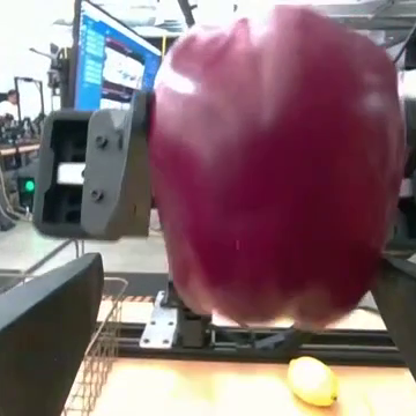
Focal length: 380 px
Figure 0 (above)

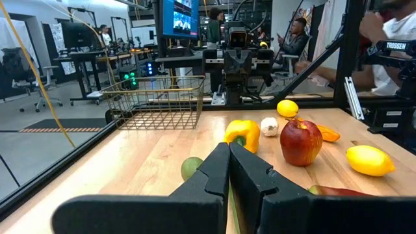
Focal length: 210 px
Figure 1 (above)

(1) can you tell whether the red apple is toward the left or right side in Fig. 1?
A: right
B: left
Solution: A
